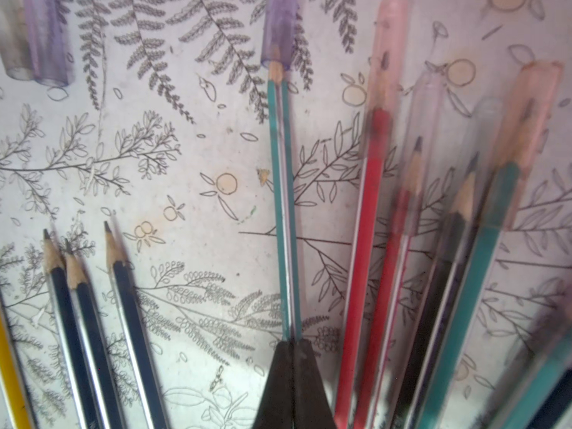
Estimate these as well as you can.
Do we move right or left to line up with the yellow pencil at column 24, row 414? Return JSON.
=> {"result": "left"}
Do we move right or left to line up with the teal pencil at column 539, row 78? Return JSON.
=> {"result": "right"}
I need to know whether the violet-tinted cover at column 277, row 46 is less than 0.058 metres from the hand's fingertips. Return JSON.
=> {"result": false}
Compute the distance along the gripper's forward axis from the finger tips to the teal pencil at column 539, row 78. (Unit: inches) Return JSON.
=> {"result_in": 0.9}
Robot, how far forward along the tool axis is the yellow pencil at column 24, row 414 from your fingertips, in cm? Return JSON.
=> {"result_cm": 1.0}
